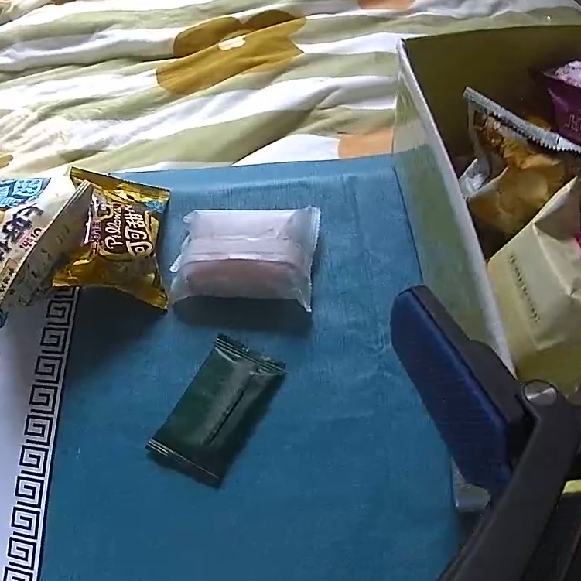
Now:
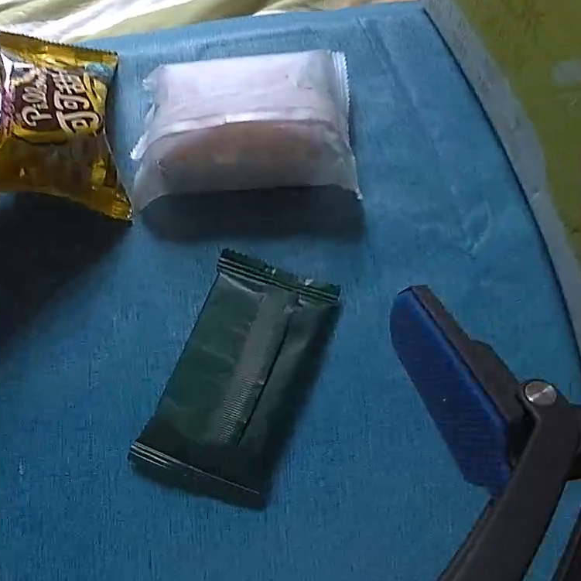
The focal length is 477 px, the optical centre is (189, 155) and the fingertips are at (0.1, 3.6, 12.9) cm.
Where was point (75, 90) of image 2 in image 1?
[138, 225]
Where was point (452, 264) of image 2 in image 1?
[363, 358]
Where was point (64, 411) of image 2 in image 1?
[110, 419]
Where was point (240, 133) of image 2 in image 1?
[237, 265]
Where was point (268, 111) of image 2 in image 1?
[254, 254]
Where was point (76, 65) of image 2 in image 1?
[141, 200]
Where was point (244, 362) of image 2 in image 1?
[220, 400]
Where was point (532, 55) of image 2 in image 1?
[432, 231]
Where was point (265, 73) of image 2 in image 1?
[259, 225]
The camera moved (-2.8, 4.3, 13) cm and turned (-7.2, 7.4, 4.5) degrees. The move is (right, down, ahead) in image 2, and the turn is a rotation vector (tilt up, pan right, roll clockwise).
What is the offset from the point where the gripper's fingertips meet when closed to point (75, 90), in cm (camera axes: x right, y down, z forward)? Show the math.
In image 1: (138, 225)
Lens distortion: small
Without the rotation = (138, 225) rotated by (7.2, -7.4, -4.5) degrees = (79, 172)
Shift in y = 172 - 90 = 82 px
Pixels from centre = 172 - 155 = 17 px
Depth = (focal length * move down - pixels from centre * move ahead) / shift = (477 * 4.3 - 17 * 13) / 82 = (2051.1 - 221) / 82 = 1830.1 / 82 = 22.3 cm
Right of the camera: about -5.5 cm
Down from the camera: about -3.1 cm
Offset = (right, down, depth) - fingertips = (-5.5, -3.1, 22.3) - (0.1, 3.6, 12.9) = (-5.6, -6.7, 9.4) cm
If I closed now, would that point be between the fingertips? no
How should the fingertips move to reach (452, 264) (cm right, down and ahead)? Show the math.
In image 1: (363, 358)
Lens distortion: large, but it mostly cancels out here
Without the rotation = (363, 358) rotated by (7.2, -7.4, -4.5) degrees = (302, 274)
Shift in x = 302 - 452 = -150 px
Pixels from centre = 302 - 189 = 113 px
Depth = (focal length * move right - pixels from centre * move ahead) / shift = (477 * (-2.8) - 113 * 13) / (-150) = (-1335.6 - 1469) / (-150) = -2804.6 / (-150) = 18.7 cm
Right of the camera: about 11.9 cm
Down from the camera: about 4.9 cm
Offset = (right, down, depth) - fingertips = (11.9, 4.9, 18.7) - (0.1, 3.6, 12.9) = (11.8, 1.3, 5.8) cm
If I closed now, would that point be between the fingertips? no
